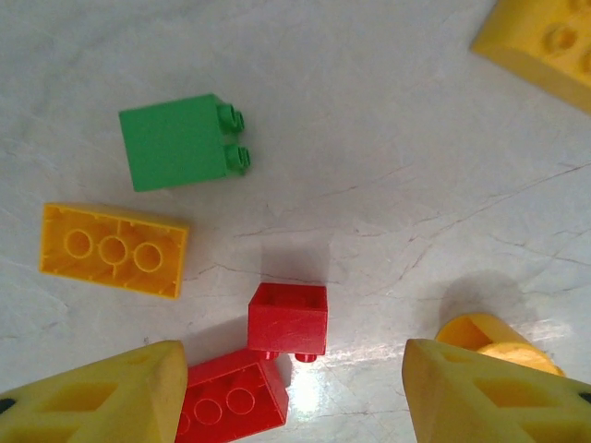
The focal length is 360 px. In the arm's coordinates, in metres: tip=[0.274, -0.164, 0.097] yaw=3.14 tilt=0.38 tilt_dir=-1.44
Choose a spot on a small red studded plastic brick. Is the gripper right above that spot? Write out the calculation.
Small red studded plastic brick: pixel (288, 318)
Spot straight below the gripper: (299, 298)
Offset right in the image ≈ -0.004 m
Offset up in the image ≈ -0.007 m
Image right, in the arm's axes = (cos(yaw), sin(yaw)) = (cos(3.14), sin(3.14)) = (-1.000, 0.002)
Image up, in the arm's axes = (-sin(yaw), cos(yaw)) = (-0.002, -1.000)
Move = offset right × image right + offset up × image up = -0.004 × (-1.000, 0.002) + (-0.007) × (-0.002, -1.000) = (0.004, 0.007) m
Target = tip + move = (0.274, -0.164) + (0.004, 0.007) = (0.278, -0.157) m
Distance to move = √(0.004² + 0.007²) = 0.008 m
Lined up (within 0.02 m)? 0.008 < 0.02, so yes
